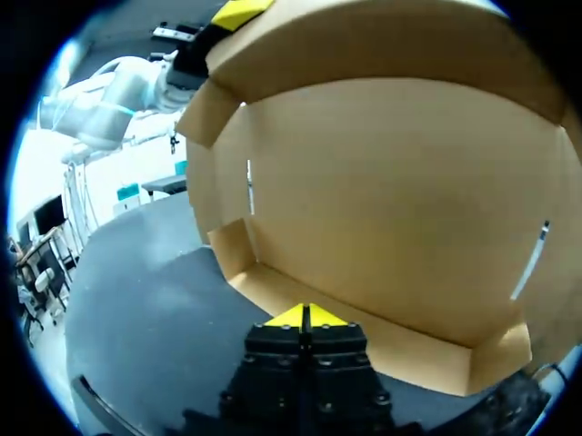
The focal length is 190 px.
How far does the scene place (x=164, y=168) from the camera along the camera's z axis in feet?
6.61

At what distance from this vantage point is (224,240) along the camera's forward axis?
0.14m

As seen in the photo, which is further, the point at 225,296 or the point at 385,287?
the point at 225,296

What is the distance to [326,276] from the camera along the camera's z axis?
0.411 feet

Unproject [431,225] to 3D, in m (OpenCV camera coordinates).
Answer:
(0.059, -0.004, 0.074)

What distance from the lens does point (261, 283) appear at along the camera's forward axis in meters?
0.15

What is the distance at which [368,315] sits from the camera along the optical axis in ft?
0.37

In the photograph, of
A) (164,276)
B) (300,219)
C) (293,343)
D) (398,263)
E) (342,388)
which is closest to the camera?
(342,388)

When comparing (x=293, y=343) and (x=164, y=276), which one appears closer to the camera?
(x=293, y=343)

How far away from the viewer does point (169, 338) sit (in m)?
0.09

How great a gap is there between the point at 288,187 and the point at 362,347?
0.10 m

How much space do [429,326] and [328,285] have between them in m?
0.07

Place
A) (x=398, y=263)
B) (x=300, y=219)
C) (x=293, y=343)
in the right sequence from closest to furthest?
(x=293, y=343) < (x=398, y=263) < (x=300, y=219)

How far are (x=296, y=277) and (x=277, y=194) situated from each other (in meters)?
0.06

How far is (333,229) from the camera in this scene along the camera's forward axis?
108mm

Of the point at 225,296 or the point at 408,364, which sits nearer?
the point at 408,364

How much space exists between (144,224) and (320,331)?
391mm

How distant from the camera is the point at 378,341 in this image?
0.310ft

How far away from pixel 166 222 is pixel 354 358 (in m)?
0.36

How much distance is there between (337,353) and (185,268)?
0.17m

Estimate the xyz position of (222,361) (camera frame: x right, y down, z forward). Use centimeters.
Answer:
(-4.6, 7.2, 8.1)

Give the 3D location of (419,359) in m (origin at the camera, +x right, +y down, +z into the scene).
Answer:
(0.066, 0.072, 0.076)

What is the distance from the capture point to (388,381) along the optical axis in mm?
68
